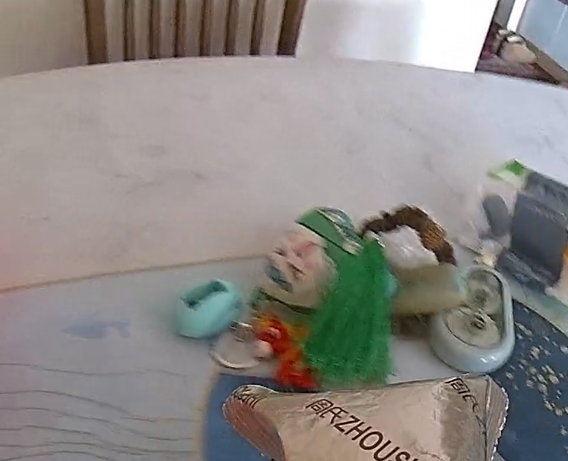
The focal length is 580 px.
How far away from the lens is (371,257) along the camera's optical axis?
297mm

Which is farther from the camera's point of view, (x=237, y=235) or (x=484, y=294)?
(x=237, y=235)

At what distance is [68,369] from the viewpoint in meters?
0.287

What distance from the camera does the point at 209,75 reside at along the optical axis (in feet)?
1.806

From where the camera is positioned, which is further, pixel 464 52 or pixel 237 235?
pixel 464 52

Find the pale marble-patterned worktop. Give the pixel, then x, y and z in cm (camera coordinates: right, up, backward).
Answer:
(123,158), at (-12.4, 5.8, -43.5)

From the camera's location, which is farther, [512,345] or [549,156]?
[549,156]

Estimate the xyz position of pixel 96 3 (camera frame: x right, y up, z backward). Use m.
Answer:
(-0.366, 0.442, -1.005)

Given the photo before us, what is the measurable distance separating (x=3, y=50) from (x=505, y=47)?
2.455m

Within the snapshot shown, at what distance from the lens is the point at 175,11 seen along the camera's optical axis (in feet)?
3.644

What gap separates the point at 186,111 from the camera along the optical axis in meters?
0.493

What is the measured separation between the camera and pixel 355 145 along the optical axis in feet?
1.557

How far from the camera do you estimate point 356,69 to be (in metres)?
0.593

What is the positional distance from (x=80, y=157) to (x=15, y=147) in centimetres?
6.8

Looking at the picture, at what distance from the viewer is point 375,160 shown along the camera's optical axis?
1.510 feet

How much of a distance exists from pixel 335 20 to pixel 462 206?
3.208 feet

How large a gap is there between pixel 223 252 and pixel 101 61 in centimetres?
87.6

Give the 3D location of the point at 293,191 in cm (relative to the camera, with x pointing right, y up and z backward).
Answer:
(0.6, 2.8, -41.8)
